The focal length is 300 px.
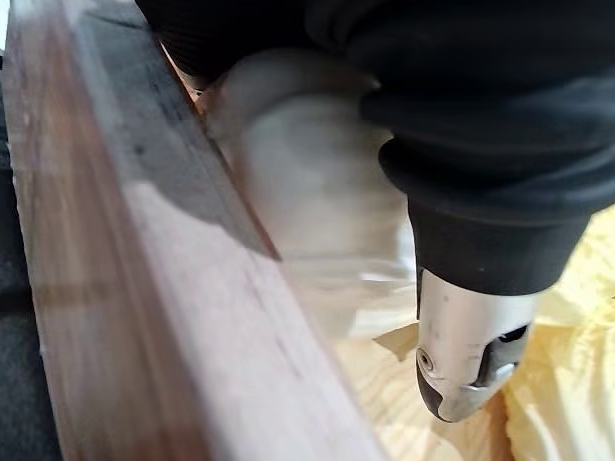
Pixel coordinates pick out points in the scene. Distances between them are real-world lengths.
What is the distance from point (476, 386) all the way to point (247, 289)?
6.4 cm

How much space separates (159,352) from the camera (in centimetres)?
5.8

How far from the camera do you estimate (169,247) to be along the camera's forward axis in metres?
0.062

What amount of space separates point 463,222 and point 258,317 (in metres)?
0.045

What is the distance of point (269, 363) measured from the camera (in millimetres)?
55

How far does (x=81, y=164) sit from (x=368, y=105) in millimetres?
71

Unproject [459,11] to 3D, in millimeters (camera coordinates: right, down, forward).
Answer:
(20, -29, 41)

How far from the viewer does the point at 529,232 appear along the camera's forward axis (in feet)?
0.193

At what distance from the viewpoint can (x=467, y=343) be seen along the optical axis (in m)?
0.070

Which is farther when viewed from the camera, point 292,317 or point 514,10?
point 292,317

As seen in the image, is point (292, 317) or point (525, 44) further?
point (292, 317)

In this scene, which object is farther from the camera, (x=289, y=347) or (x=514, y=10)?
(x=289, y=347)

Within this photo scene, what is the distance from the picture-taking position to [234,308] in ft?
0.192

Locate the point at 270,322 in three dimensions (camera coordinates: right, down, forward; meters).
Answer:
(-0.007, 0.018, 0.060)

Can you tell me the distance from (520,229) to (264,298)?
53 millimetres

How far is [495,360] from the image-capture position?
70 mm

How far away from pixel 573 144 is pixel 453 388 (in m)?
0.065

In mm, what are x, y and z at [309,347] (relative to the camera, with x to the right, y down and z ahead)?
(0, 24, 60)

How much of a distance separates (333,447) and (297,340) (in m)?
0.019

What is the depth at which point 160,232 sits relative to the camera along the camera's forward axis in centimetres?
6.3

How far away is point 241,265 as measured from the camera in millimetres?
64
